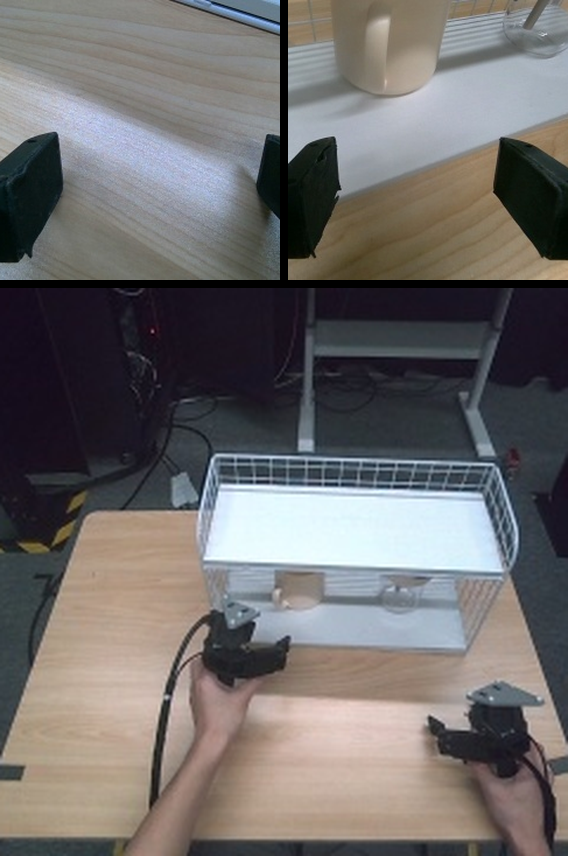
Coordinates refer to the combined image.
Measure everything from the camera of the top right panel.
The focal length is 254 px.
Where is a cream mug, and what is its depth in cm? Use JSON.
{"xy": [390, 40], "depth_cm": 15.6}
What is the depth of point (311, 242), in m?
0.074
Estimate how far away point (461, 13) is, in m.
0.317
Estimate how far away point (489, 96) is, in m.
0.214
